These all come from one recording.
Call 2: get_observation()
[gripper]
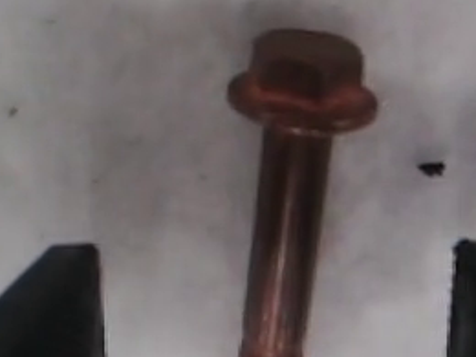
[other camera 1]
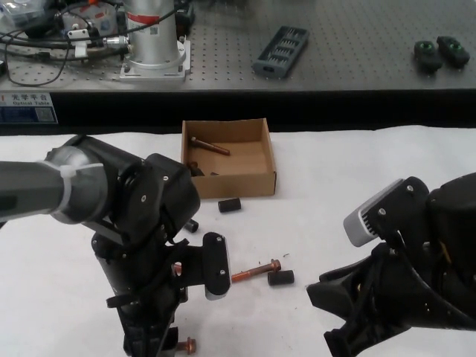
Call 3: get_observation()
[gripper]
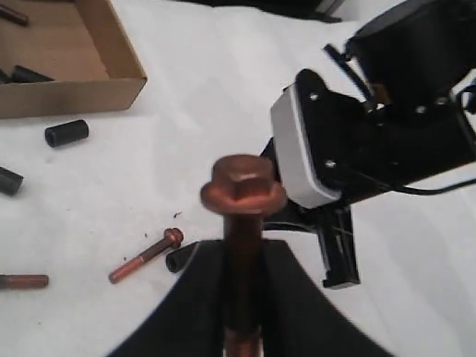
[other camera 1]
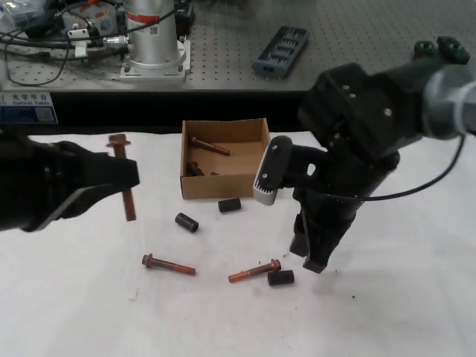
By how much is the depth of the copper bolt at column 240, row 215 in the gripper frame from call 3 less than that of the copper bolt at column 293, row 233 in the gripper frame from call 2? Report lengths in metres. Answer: 0.035
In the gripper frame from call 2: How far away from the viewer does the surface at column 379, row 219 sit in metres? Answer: 0.144
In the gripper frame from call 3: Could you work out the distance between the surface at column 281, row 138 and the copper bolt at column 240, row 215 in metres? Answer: 0.190
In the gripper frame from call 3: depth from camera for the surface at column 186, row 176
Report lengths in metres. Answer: 0.464
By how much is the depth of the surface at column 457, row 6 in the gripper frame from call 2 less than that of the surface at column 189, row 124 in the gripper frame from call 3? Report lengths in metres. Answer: 0.372
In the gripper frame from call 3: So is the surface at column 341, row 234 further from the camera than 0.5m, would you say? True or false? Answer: False
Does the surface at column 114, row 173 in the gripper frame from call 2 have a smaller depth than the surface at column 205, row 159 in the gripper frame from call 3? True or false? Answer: True
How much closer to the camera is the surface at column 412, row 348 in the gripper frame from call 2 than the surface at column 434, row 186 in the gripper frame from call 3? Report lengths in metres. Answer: 0.589
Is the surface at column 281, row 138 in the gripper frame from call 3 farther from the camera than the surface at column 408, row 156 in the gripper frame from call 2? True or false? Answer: True
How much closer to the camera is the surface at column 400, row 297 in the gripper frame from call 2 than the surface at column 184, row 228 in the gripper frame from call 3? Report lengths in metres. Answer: 0.284
